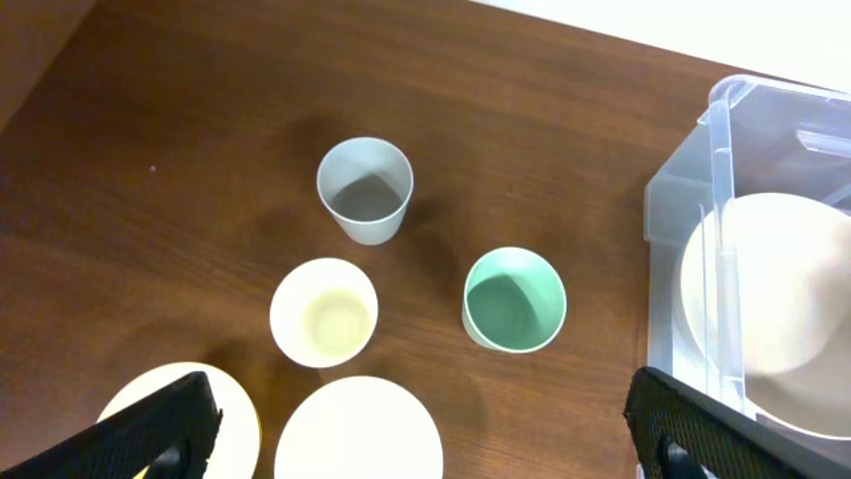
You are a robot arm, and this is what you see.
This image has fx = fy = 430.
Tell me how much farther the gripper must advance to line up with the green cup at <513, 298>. 25.9 cm
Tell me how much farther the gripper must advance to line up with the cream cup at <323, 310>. 24.8 cm
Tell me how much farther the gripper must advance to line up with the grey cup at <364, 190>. 32.5 cm
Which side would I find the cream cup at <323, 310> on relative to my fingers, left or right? left
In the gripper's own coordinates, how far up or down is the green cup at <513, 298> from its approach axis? down by 14.7 cm
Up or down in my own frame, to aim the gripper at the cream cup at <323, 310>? down
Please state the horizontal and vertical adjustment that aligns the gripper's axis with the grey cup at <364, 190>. left by 5.9 cm; down by 6.8 cm
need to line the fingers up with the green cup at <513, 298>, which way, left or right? right
